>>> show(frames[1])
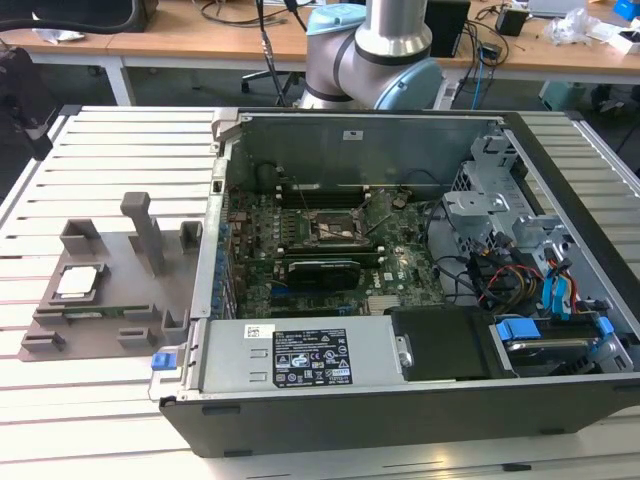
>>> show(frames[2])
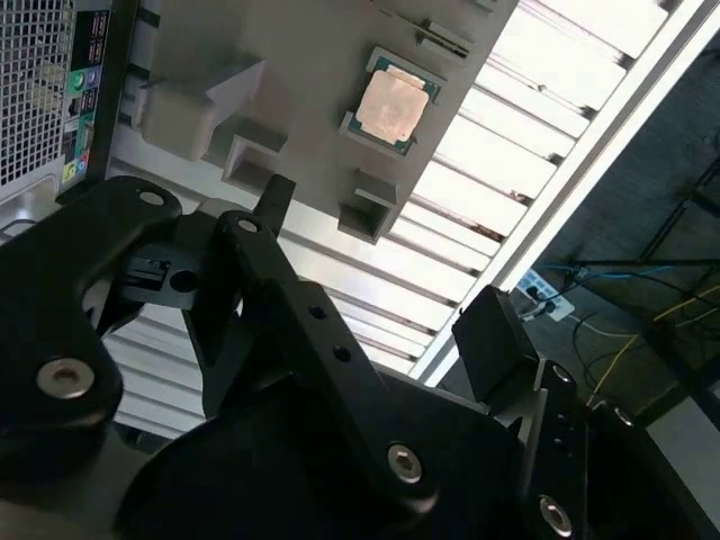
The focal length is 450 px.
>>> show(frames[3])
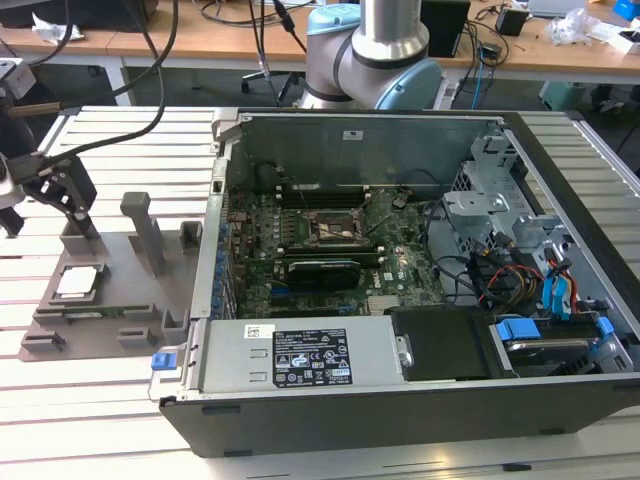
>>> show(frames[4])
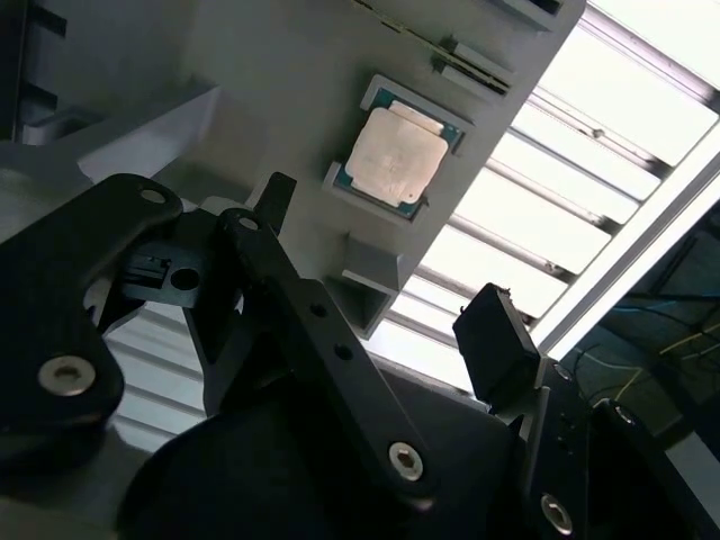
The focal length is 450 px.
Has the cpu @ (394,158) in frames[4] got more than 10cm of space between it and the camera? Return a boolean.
true
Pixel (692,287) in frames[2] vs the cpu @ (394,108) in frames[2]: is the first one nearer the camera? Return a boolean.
false
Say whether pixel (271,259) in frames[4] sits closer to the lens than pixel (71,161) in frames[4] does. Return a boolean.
true
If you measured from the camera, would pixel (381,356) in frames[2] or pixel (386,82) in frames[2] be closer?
It looks like pixel (386,82) in frames[2] is nearer.
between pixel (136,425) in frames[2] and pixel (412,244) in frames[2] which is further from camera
Pixel (136,425) in frames[2] is deeper.
